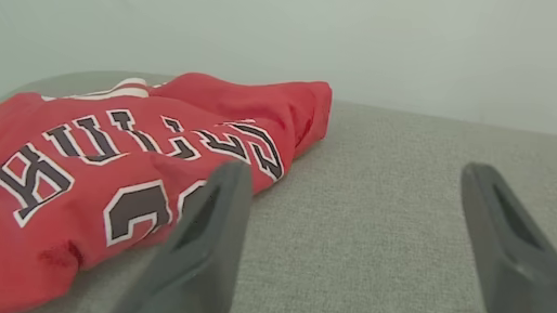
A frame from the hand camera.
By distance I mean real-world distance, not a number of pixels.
I want to know how far point (26, 39) is from point (103, 7). Tell me briefly.
Best guess: 118 millimeters.
I'd like the distance from the camera to point (103, 7). Answer in a sentence.
It's about 650 millimeters away.
closer to camera: point (293, 68) or point (331, 196)? Answer in a sentence.
It looks like point (331, 196) is nearer.
Which one is more in the foreground, point (267, 109) or point (121, 4)? Tell me briefly.
Closer: point (267, 109)
